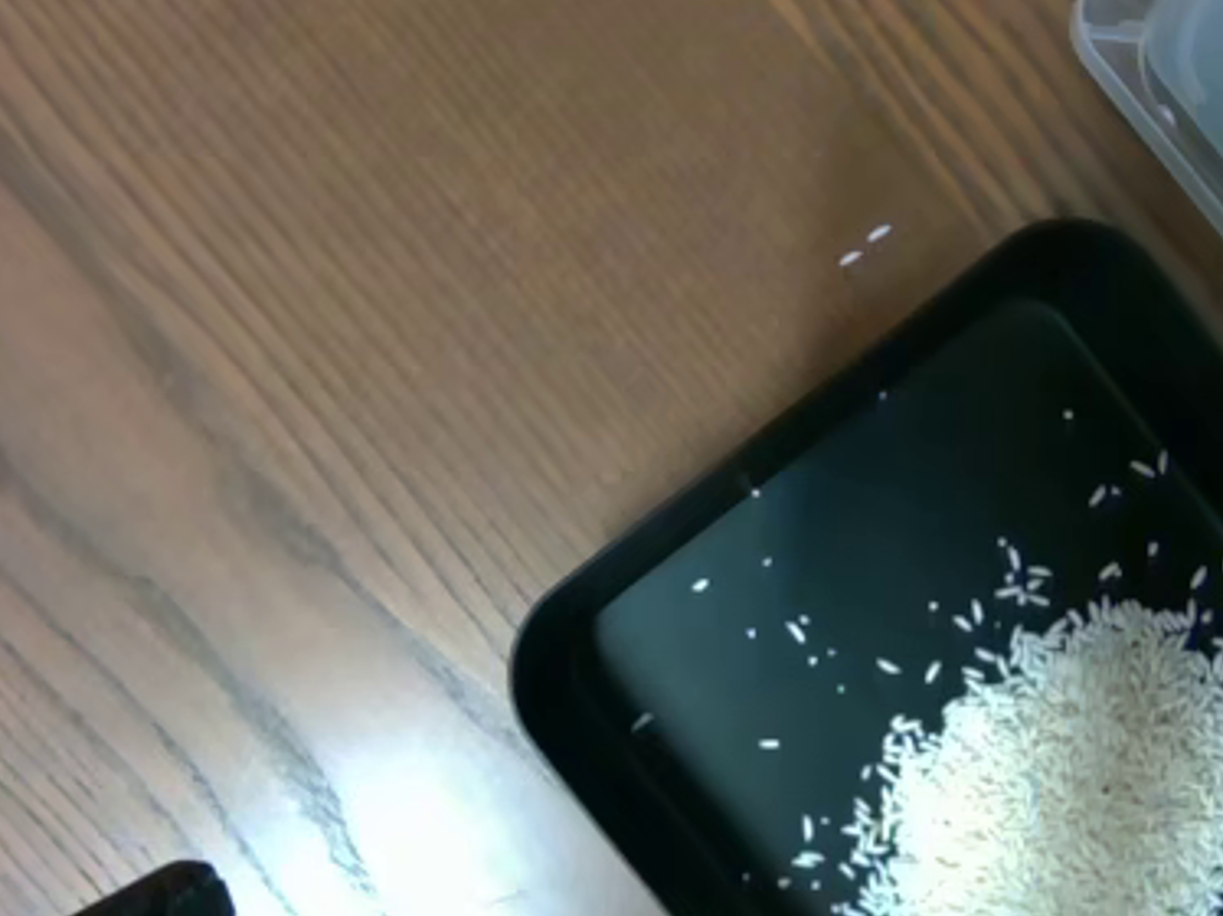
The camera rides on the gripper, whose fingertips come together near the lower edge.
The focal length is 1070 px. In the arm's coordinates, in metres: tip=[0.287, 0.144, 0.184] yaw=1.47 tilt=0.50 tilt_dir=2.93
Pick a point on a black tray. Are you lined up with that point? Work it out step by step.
Black tray: pixel (1048, 377)
Going straight down, the gripper lands at: (686, 689)
Gap right in the picture ≈ 0.097 m
Gap up in the picture ≈ 0.086 m
Picture right, in the arm's axes = (cos(yaw), sin(yaw)) = (cos(1.47), sin(1.47)) = (0.101, 0.995)
Picture up, in the arm's axes = (-sin(yaw), cos(yaw)) = (-0.995, 0.101)
Move = gap right * picture right + gap up * picture up = 0.097 * (0.101, 0.995) + 0.086 * (-0.995, 0.101) = (-0.076, 0.105) m
Goal = tip + move = (0.287, 0.144) + (-0.076, 0.105) = (0.211, 0.249) m
Distance to move = sqrt((-0.076)^2 + 0.105^2) = 0.130 m
Lined up (within 0.02 m)? 0.130 >= 0.02, so no
